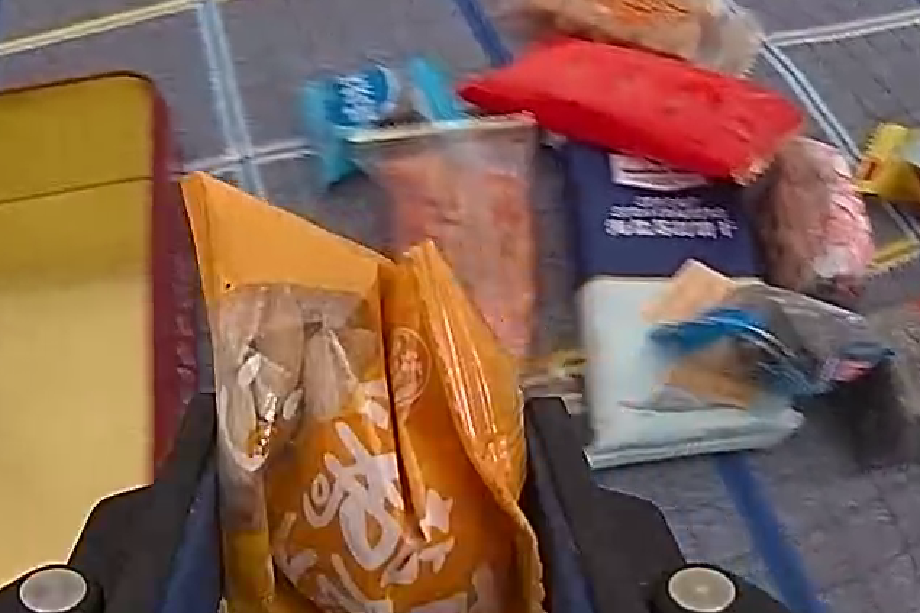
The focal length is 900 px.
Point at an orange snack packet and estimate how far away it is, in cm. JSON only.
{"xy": [373, 474], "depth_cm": 9.3}
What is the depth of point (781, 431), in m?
0.212
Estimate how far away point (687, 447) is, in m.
0.213
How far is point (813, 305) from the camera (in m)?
0.203
